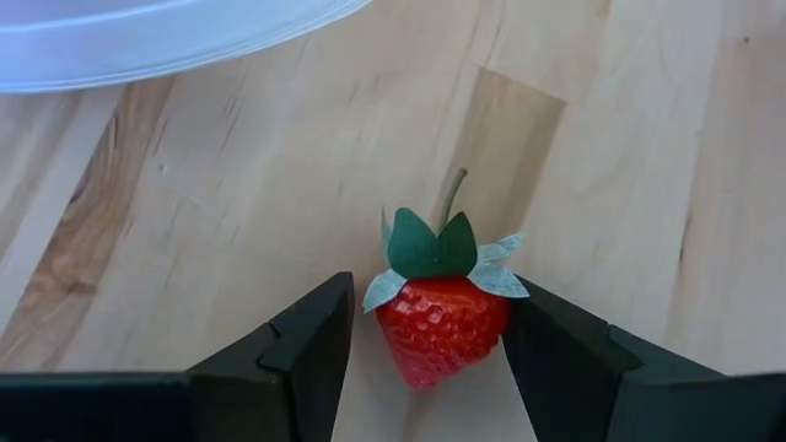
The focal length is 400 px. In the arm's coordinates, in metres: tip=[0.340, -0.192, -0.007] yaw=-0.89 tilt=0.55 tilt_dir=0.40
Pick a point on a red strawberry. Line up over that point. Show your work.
Red strawberry: pixel (443, 321)
Where the gripper would land: (433, 294)
Gap right in the picture ≈ -0.002 m
Gap up in the picture ≈ -0.006 m
Picture right, in the arm's axes = (cos(yaw), sin(yaw)) = (cos(-0.89), sin(-0.89)) = (0.629, -0.777)
Picture up, in the arm's axes = (-sin(yaw), cos(yaw)) = (0.777, 0.629)
Move = gap right × picture right + gap up × picture up = -0.002 × (0.629, -0.777) + (-0.006) × (0.777, 0.629) = (-0.006, -0.002) m
Target = tip + move = (0.340, -0.192) + (-0.006, -0.002) = (0.334, -0.194) m
Length of the move = √((-0.006)² + (-0.002)²) = 0.006 m
Already lined up (within 0.02 m)? 0.006 < 0.02, so yes
